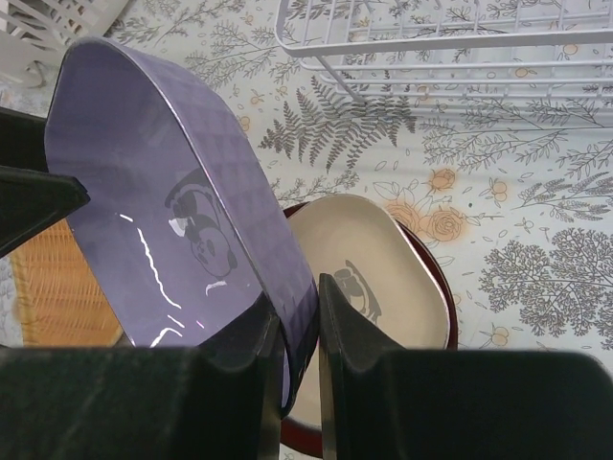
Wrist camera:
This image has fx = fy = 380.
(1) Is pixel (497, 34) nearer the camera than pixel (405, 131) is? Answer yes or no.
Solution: Yes
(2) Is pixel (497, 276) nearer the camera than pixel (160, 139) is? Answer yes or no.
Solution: No
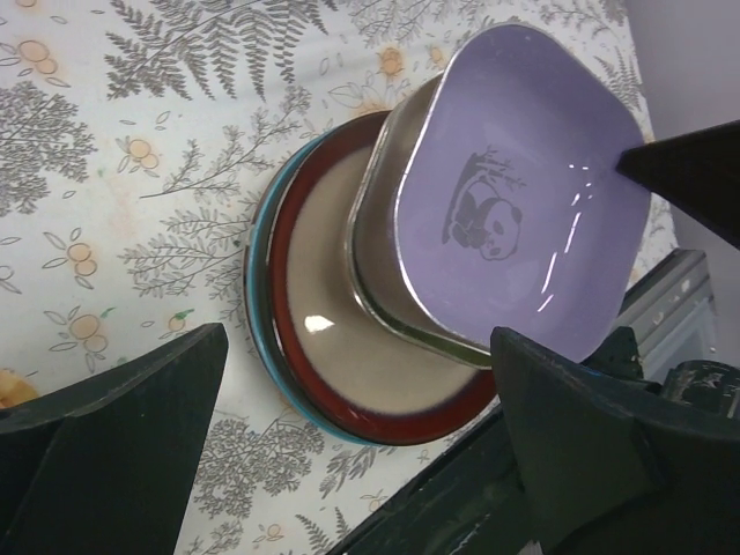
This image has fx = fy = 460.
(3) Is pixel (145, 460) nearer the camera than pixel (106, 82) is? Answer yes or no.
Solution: Yes
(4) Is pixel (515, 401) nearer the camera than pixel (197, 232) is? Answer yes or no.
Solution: Yes
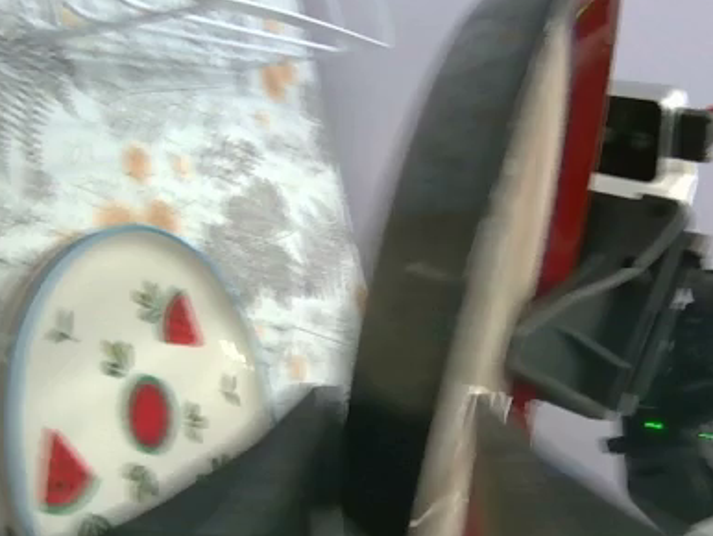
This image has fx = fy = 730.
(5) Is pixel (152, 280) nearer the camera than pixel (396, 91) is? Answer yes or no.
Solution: Yes
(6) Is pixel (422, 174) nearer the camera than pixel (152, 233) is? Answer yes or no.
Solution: Yes
